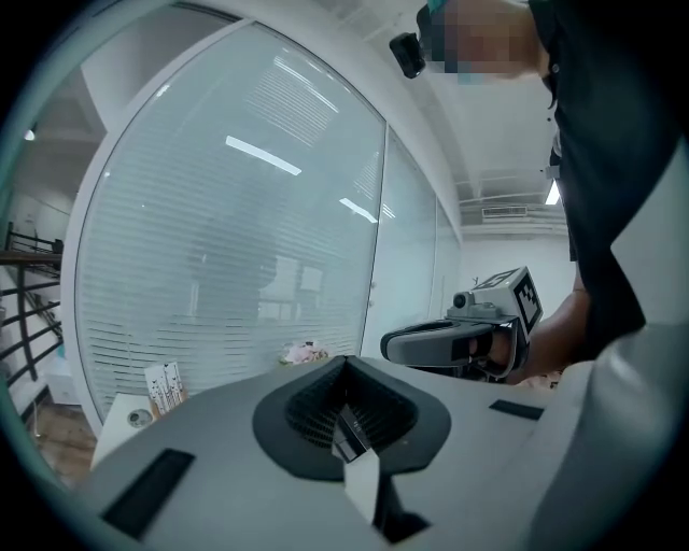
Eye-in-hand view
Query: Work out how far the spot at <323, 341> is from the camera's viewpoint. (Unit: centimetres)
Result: ~66.1 centimetres
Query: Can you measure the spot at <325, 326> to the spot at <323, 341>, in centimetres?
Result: ~6.7 centimetres
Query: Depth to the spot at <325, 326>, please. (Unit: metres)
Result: ~0.666 metres
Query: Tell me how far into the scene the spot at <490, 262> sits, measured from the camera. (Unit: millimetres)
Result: ~2700 millimetres
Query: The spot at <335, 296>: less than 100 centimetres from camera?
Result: yes
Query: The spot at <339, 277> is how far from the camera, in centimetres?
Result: ~70.2 centimetres
